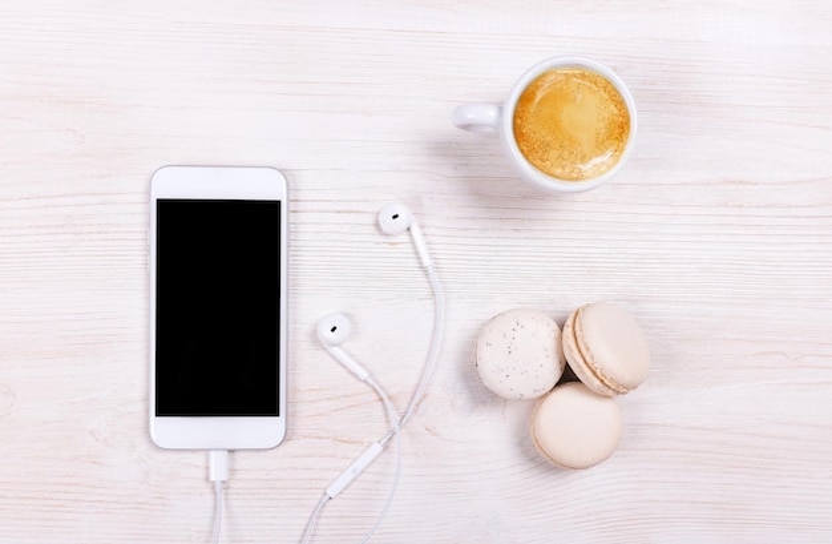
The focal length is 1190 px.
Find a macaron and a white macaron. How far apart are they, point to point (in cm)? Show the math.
Macaron: pixel (606, 349), depth ~ 56.3 cm
White macaron: pixel (520, 354), depth ~ 57.5 cm
Offset across the image ~ 4.0 cm
Depth offset = 57.5 - 56.3 = 1.2 cm
Total distance = sqrt(offset across the image**2 + depth offset**2) = sqrt(4.0**2 + 1.2**2) = 4.2 cm
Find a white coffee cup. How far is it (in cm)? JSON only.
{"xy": [507, 129], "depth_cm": 54.6}
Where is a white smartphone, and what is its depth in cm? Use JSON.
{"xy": [218, 307], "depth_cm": 58.6}
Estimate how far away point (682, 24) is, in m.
0.605
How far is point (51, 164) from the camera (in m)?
0.589
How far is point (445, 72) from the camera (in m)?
0.598
